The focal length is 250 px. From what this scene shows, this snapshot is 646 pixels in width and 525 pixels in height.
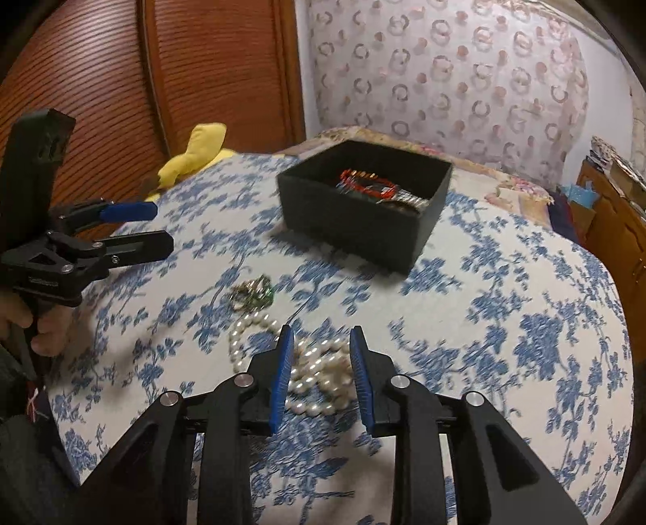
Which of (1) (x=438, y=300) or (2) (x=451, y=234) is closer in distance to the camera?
(1) (x=438, y=300)

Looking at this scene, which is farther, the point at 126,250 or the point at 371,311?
the point at 371,311

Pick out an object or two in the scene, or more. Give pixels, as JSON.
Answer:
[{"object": "pearl necklace", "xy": [315, 371]}]

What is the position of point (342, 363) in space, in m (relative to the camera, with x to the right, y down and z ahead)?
(0.012, 0.054, 0.141)

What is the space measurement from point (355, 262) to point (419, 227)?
66 millimetres

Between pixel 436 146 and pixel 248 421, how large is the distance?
2.16 meters

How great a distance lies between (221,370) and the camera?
14.2 cm

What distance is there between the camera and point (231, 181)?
1.118 ft

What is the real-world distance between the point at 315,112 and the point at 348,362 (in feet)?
7.90

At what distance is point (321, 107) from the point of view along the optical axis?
1.93 meters

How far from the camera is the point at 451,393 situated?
0.12 m

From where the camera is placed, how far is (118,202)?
61.6 centimetres

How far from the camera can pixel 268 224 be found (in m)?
0.25

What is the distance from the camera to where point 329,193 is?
6.99 inches

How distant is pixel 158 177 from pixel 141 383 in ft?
1.84

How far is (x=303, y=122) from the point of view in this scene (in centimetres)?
194.7

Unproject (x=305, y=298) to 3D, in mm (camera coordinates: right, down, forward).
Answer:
(-12, 19, 180)

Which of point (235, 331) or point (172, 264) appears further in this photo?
point (172, 264)
